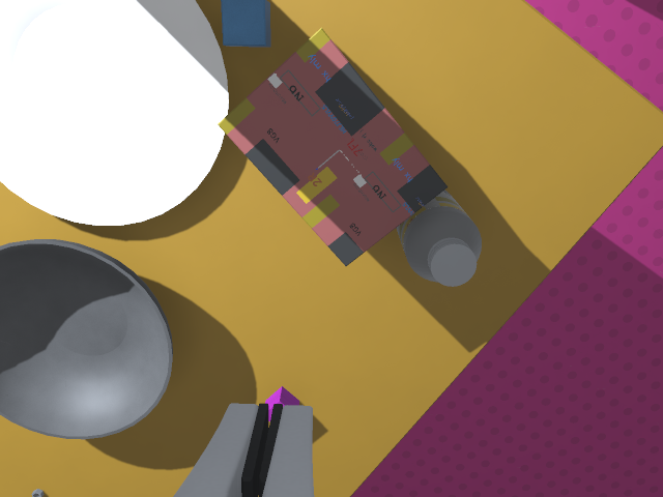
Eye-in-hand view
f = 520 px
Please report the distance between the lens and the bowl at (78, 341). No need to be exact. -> 492mm
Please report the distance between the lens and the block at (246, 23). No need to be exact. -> 370mm
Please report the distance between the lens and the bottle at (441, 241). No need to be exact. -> 344mm
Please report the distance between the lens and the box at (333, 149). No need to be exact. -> 343mm
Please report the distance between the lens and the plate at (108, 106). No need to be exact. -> 418mm
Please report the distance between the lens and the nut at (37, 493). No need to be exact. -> 554mm
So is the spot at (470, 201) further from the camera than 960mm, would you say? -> no
